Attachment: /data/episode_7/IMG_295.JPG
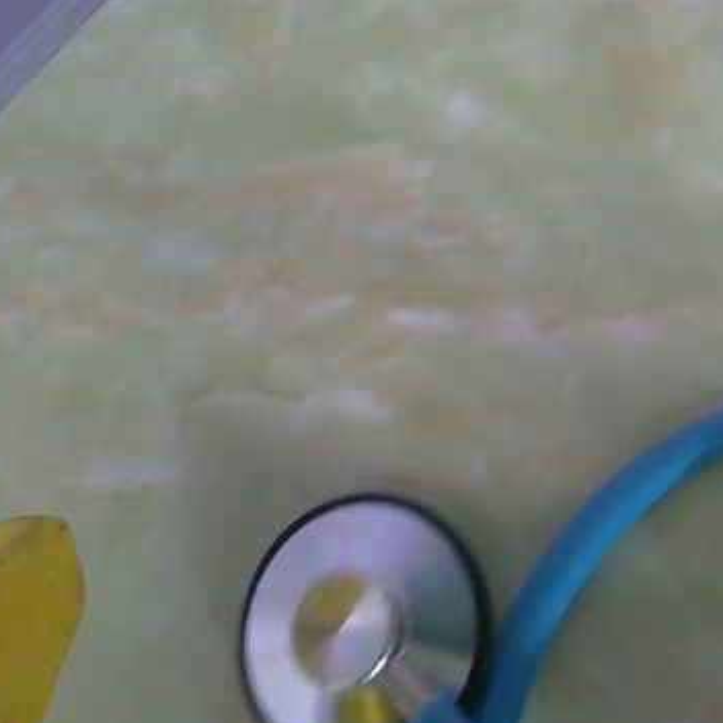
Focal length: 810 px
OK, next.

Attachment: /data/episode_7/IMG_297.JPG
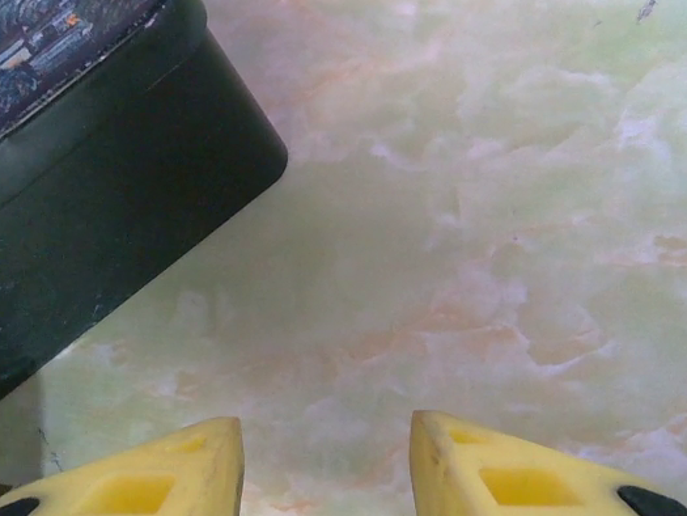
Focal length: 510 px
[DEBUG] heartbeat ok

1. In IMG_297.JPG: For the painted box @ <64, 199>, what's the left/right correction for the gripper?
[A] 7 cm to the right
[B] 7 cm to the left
B
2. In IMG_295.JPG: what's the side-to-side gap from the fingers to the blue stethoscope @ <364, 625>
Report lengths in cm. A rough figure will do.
2 cm to the left.
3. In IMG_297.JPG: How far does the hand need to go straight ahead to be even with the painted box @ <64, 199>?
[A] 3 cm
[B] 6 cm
B
